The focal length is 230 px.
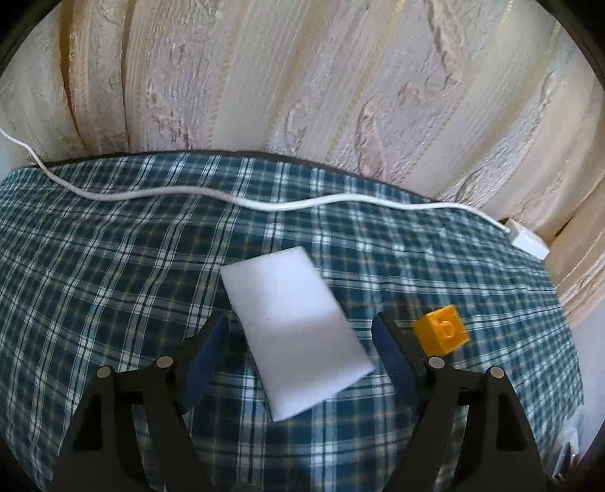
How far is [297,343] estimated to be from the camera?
10.5 centimetres

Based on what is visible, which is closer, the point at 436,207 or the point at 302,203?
the point at 302,203

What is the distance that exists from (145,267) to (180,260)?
2.8 centimetres

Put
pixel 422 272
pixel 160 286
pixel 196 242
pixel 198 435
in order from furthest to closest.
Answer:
pixel 422 272 > pixel 196 242 > pixel 160 286 > pixel 198 435

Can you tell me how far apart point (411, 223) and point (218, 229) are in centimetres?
19.9

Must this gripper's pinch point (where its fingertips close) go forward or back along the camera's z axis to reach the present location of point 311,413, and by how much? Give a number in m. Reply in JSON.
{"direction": "back", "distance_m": 0.027}

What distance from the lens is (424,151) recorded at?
0.228m

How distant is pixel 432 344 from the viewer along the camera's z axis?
0.127 m

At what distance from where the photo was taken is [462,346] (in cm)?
14.4

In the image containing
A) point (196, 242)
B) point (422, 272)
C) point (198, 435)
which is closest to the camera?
point (198, 435)

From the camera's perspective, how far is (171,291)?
13.2cm

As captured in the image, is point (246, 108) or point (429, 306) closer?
point (429, 306)

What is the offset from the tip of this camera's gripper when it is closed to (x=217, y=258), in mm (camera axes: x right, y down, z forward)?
(-57, -31, 25)

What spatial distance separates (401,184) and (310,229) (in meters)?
0.166

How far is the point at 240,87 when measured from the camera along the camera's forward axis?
7.07 inches

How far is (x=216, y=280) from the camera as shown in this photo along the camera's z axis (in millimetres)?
145

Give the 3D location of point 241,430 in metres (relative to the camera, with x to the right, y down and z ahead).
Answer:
(-0.029, 0.091, 0.090)

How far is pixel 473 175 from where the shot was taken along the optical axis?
236mm

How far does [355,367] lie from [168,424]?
0.283 ft

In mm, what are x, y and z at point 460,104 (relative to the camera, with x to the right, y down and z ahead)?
(176, -161, 167)

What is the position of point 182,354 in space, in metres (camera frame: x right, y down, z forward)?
(-0.043, 0.038, 0.072)

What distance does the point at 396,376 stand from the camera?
78 mm

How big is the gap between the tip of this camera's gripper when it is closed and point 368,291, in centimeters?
6.2

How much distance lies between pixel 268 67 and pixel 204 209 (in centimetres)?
14.4

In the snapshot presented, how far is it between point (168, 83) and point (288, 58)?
0.421 feet

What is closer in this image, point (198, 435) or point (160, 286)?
point (198, 435)

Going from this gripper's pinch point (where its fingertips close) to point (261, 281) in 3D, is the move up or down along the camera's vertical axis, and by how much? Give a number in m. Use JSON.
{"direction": "up", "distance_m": 0.019}
